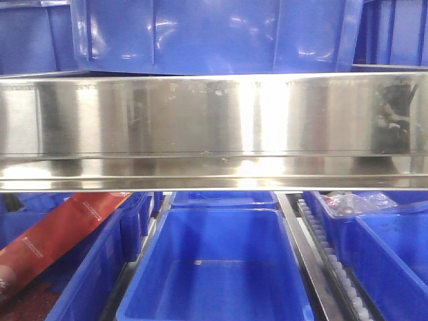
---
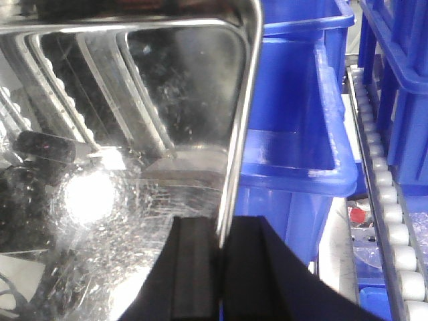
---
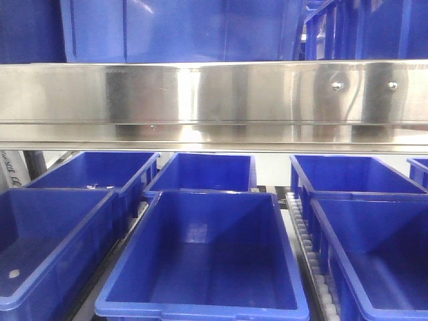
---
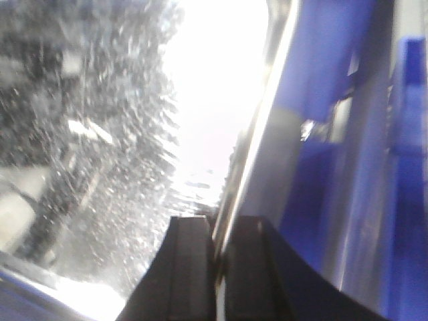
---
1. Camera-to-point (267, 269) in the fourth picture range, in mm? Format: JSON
{"result_mm": 85}
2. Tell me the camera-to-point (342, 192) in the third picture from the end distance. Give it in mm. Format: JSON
{"result_mm": 269}
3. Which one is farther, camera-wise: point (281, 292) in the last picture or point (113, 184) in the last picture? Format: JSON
{"result": "point (113, 184) in the last picture"}
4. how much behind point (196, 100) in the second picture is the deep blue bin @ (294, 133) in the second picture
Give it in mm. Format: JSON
{"result_mm": 449}
